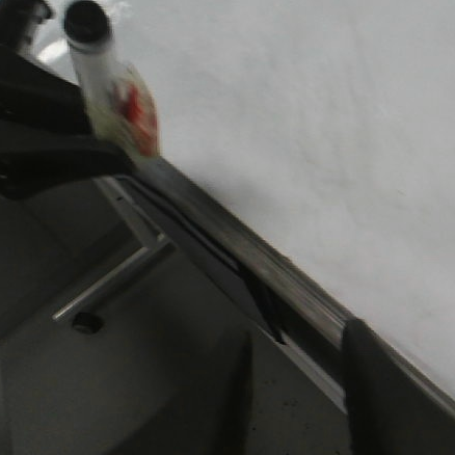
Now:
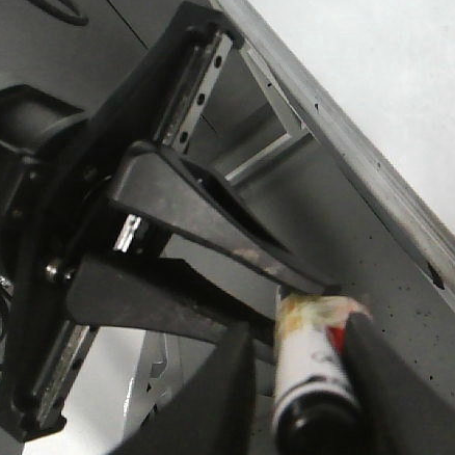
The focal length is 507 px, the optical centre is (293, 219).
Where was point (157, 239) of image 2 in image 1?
moved
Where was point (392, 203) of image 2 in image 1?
[171, 189]
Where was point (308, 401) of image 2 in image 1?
moved
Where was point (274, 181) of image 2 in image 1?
[134, 296]
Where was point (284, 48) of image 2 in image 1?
hidden
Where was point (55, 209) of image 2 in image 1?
out of view
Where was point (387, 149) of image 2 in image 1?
[166, 150]
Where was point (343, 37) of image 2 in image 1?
hidden
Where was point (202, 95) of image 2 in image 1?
moved
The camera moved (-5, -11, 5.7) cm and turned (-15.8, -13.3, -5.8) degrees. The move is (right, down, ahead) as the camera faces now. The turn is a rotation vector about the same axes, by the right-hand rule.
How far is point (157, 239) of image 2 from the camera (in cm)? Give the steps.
In image 1: it moved, so can't triangulate
Depth ≈ 18.5 cm
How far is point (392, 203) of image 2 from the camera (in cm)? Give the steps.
In image 1: (171, 189)
Lens distortion: small
With the camera's turn undone = (171, 189) rotated by (15.8, 13.3, 5.8) degrees = (299, 38)
Parallax in y = 38 − 203 = -165 px
Pixels from centre = 38 − 219 = -181 px
Depth = (focal length × move down − pixels from centre × move ahead) ÷ parallax = (507 × (-11) − (-181) × 5.7) ÷ (-165) = (-5577 − (-1031.7)) ÷ (-165) = -4545.3 ÷ (-165) = 27.5 cm
